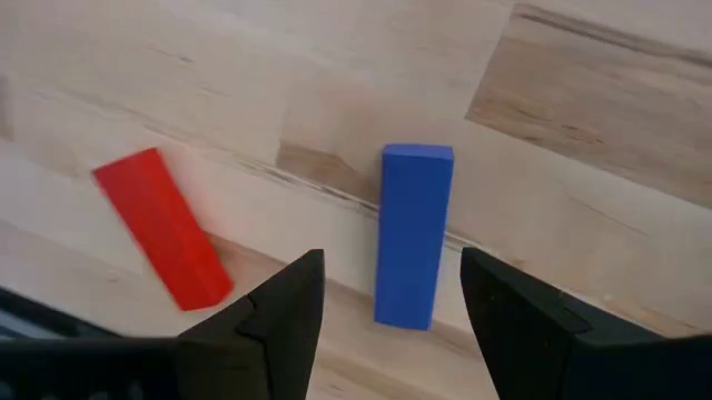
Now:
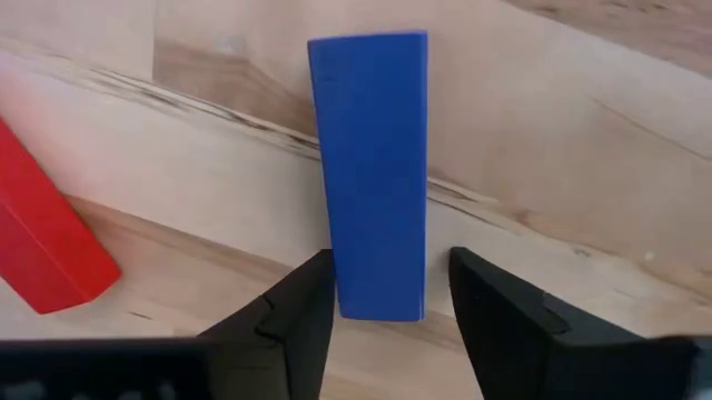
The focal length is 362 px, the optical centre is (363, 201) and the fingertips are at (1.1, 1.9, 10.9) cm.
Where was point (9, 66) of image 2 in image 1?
[188, 152]
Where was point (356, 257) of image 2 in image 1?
[391, 281]
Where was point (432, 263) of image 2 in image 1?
[442, 290]
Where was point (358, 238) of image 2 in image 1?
[399, 269]
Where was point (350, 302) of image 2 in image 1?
[383, 311]
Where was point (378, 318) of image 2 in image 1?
[400, 325]
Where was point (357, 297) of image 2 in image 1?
[388, 308]
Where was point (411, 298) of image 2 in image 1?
[423, 312]
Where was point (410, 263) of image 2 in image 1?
[426, 289]
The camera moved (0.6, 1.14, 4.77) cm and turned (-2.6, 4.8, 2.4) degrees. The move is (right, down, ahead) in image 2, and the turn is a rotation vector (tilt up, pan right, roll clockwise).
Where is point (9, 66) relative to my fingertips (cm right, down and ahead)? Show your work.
Match in image 1: (188, 152)
Lens distortion: small
Without the rotation = (188, 152) rotated by (2.6, -4.8, -2.4) degrees = (145, 141)
Shift in x = 145 - 9 = 136 px
Pixels from centre = 145 - 363 = -218 px
Depth = (focal length * move right - pixels from centre * move ahead) / shift = (362 * 0.6 - (-218) * 4.77) / 136 = (217.2 - (-1039.86)) / 136 = 1257.06 / 136 = 9.2 cm
Right of the camera = (x - centre x) * depth / focal length = (9 - 363) * 9.2 / 362 = -9.0 cm
Down from the camera = (y - centre y) * depth / focal length = (66 - 201) * 9.2 / 362 = -3.4 cm
Offset = (right, down, depth) - fingertips = (-9.0, -3.4, 9.2) - (1.1, 1.9, 10.9) = (-10.1, -5.3, -1.7) cm
Between the fingers? no
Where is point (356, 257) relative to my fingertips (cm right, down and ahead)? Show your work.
Match in image 1: (391, 281)
Lens distortion: small
Without the rotation = (391, 281) rotated by (2.6, -4.8, -2.4) degrees = (363, 263)
Shift in x = 363 - 356 = 7 px, too small to triangulate
Depth: about 9.2 cm
Right of the camera = (x - centre x) * depth / focal length = (356 - 363) * 9.2 / 362 = -0.2 cm
Down from the camera = (y - centre y) * depth / focal length = (257 - 201) * 9.2 / 362 = 1.4 cm
Offset = (right, down, depth) - fingertips = (-0.2, 1.4, 9.2) - (1.1, 1.9, 10.9) = (-1.3, -0.5, -1.7) cm
Between the fingers? maybe
